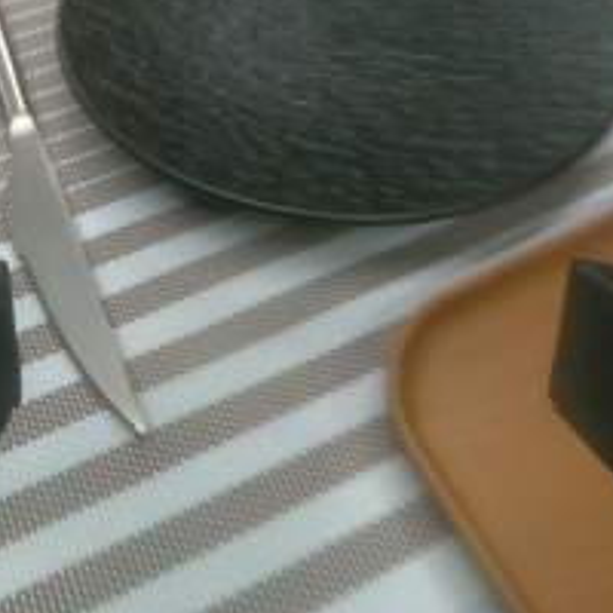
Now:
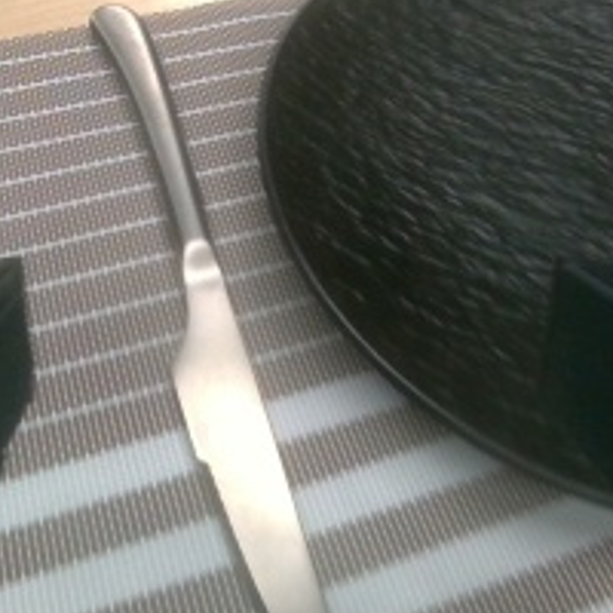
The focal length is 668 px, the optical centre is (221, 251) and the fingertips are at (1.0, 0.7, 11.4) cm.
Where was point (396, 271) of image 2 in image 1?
[168, 105]
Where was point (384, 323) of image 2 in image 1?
[149, 134]
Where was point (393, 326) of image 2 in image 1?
[156, 134]
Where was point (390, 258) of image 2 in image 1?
[163, 98]
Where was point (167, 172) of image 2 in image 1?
out of view
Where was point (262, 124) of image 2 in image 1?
[59, 18]
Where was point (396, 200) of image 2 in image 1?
[173, 62]
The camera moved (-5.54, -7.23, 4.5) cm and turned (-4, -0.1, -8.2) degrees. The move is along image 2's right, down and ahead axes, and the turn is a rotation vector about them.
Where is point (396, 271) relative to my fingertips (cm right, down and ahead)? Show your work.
Match in image 1: (168, 105)
Lens distortion: small
With the camera's turn undone = (168, 105) rotated by (4, 0.1, 8.2) degrees = (193, 49)
Shift in y = 49 - 271 = -222 px
Pixels from centre = 49 - 251 = -202 px
Depth = (focal length · move down - pixels from centre · move ahead) / shift = (668 · (-7.23) - (-202) · 4.5) / (-222) = (-4829.64 - (-909)) / (-222) = -3920.64 / (-222) = 17.7 cm
Right of the camera = (x - centre x) · depth / focal length = (396 - 221) · 17.7 / 668 = 4.6 cm
Down from the camera = (y - centre y) · depth / focal length = (271 - 251) · 17.7 / 668 = 0.5 cm
From the fingertips = (right, down, depth) - fingertips = (4.6, 0.5, 17.7) - (1.0, 0.7, 11.4) = (3.6, -0.2, 6.3) cm
Would the fingertips close on that exact spot? no
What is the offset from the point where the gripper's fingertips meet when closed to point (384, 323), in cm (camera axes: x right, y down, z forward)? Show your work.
Match in image 1: (149, 134)
Lens distortion: small
With the camera's turn undone = (149, 134) rotated by (4, 0.1, 8.2) degrees = (170, 76)
Shift in y = 76 - 323 = -247 px
Pixels from centre = 76 - 251 = -175 px
Depth = (focal length · move down - pixels from centre · move ahead) / shift = (668 · (-7.23) - (-175) · 4.5) / (-247) = (-4829.64 - (-787.5)) / (-247) = -4042.14 / (-247) = 16.4 cm
Right of the camera = (x - centre x) · depth / focal length = (384 - 221) · 16.4 / 668 = 4.0 cm
Down from the camera = (y - centre y) · depth / focal length = (323 - 251) · 16.4 / 668 = 1.8 cm
From the fingertips = (right, down, depth) - fingertips = (4.0, 1.8, 16.4) - (1.0, 0.7, 11.4) = (3.0, 1.1, 5.0) cm
Would the fingertips close on that exact spot? no
